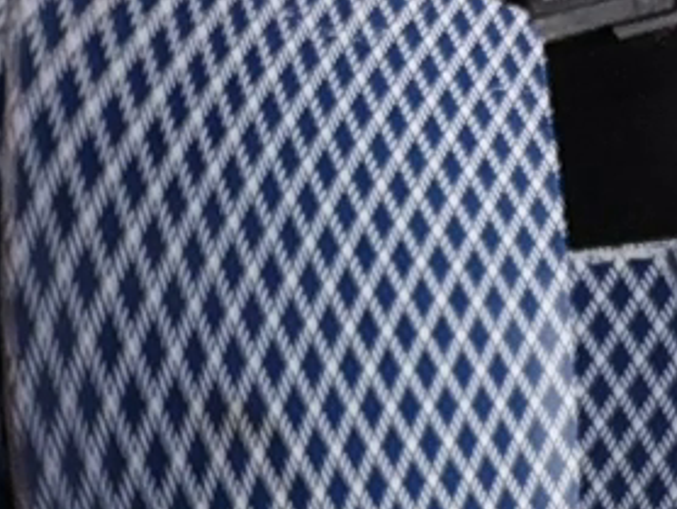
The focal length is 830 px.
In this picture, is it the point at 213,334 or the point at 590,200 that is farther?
the point at 590,200

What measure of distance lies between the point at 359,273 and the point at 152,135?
18 millimetres

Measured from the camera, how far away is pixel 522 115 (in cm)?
7.4

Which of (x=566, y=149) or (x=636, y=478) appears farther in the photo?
(x=566, y=149)

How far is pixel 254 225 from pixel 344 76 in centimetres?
1.5

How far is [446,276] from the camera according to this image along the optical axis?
0.065m

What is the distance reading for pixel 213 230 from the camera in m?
0.054

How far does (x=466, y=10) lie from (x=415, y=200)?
0.068 ft

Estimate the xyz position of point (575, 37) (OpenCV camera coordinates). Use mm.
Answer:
(60, -57, 204)

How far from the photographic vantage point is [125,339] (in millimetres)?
49

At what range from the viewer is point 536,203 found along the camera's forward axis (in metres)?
0.072

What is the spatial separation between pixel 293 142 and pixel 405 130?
0.011 meters

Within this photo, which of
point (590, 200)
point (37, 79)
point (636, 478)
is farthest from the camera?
point (590, 200)

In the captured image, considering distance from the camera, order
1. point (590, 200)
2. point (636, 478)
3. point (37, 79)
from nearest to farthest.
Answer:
point (37, 79) → point (636, 478) → point (590, 200)

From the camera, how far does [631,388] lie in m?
0.070

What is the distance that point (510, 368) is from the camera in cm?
6.7

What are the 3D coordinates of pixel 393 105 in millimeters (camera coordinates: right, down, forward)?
(4, -12, 66)

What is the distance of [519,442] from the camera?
6.6 centimetres

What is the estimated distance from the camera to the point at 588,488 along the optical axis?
7.0 cm

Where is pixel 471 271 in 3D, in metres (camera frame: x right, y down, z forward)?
(0.011, 0.001, 0.067)
